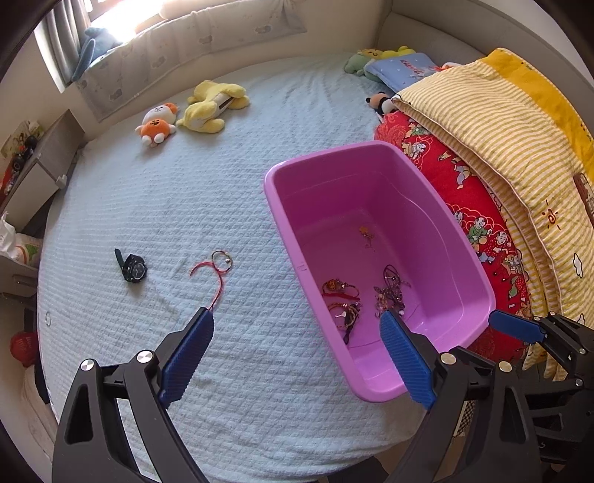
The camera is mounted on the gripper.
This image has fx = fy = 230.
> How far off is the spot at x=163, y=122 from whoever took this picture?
23.8 in
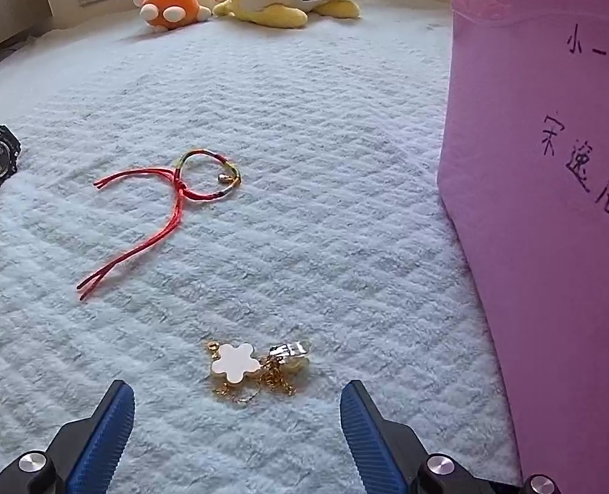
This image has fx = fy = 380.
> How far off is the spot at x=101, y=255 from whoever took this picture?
7.3 in
